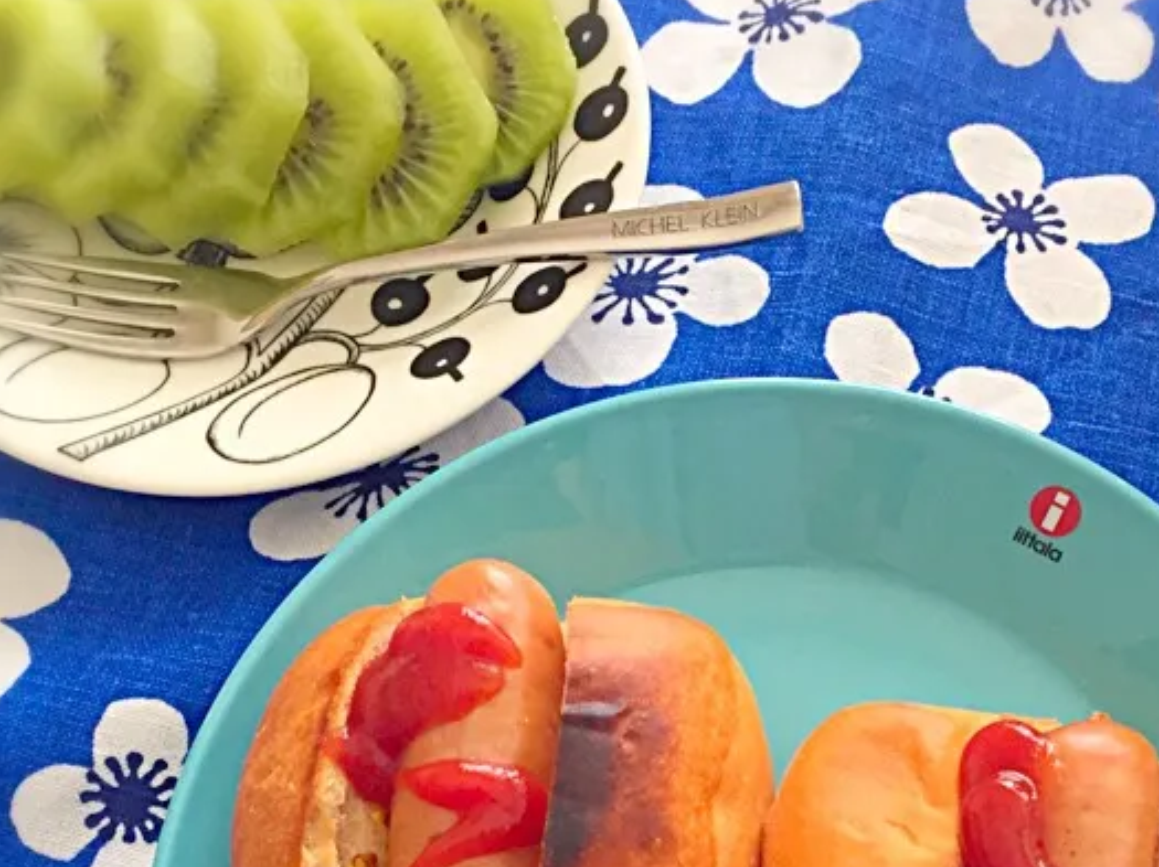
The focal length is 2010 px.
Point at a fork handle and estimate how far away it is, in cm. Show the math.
Location: (590, 237)
Edges: (294, 294), (798, 206)
Size in pixels = sqrt((798 - 294)**2 + (294 - 206)**2) = 512 px
Real size ~ 9.8 cm
Distance = focal length * real size / size in pixels = 2010 * 9.8 / 512 = 38.5 cm
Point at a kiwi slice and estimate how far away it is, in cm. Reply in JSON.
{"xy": [429, 124], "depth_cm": 38.9}
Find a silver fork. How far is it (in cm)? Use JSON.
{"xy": [259, 296], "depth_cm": 38.7}
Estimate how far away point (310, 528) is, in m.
0.385
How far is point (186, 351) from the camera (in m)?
0.378
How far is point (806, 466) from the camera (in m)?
0.370
